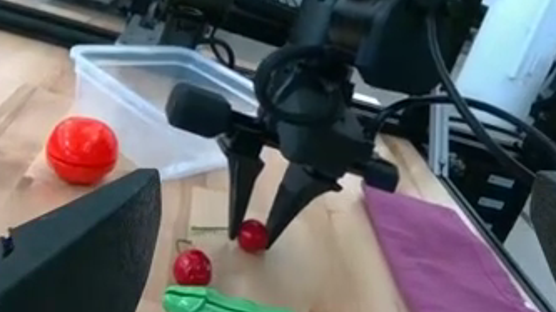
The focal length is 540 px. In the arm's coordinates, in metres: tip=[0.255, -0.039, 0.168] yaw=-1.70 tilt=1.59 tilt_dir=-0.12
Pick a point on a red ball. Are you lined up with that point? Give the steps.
Red ball: at (82, 142)
Where the gripper would land if lowered straight down: below the image
Error right in the image ≈ -0.137 m
Error up in the image ≈ 0.298 m
Image right, in the arm's axes = (cos(yaw), sin(yaw)) = (cos(-1.70), sin(-1.70)) = (-0.129, -0.992)
Image up, in the arm's axes = (-sin(yaw), cos(yaw)) = (0.992, -0.129)
Move = error right × image right + error up × image up = -0.137 × (-0.129, -0.992) + 0.298 × (0.992, -0.129) = (0.313, 0.097) m
New position = tip + move = (0.255, -0.039) + (0.313, 0.097) = (0.568, 0.058) m
Distance to move = √(0.313² + 0.097²) = 0.328 m
Lined up (within 0.02 m)? 0.328 ≥ 0.02, so no
